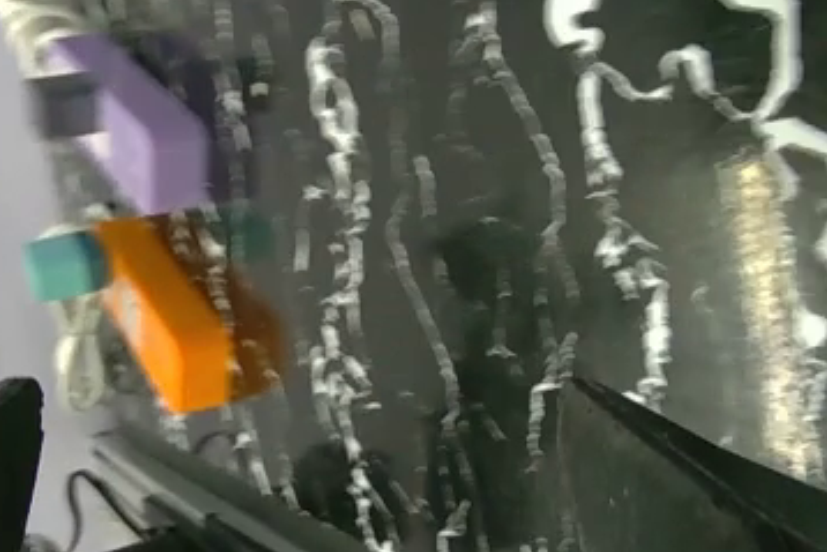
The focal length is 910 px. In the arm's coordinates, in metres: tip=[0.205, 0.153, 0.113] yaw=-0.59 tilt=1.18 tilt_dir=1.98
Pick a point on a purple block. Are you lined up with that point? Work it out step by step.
Purple block: pixel (155, 144)
Where the gripper would land, going straight down: (729, 296)
Offset right in the picture ≈ -0.309 m
Offset up in the picture ≈ -0.019 m (measured parallel to the ground, though from here the point appears above the landing spot)
Picture right, in the arm's axes = (cos(yaw), sin(yaw)) = (cos(-0.59), sin(-0.59)) = (0.831, -0.556)
Picture up, in the arm's axes = (-sin(yaw), cos(yaw)) = (0.556, 0.831)
Move = offset right × picture right + offset up × picture up = -0.309 × (0.831, -0.556) + (-0.019) × (0.556, 0.831) = (-0.267, 0.156) m
New position = tip + move = (0.205, 0.153) + (-0.267, 0.156) = (-0.062, 0.309) m
Distance to move = √((-0.267)² + 0.156²) = 0.309 m
Lined up (within 0.02 m)? 0.309 ≥ 0.02, so no
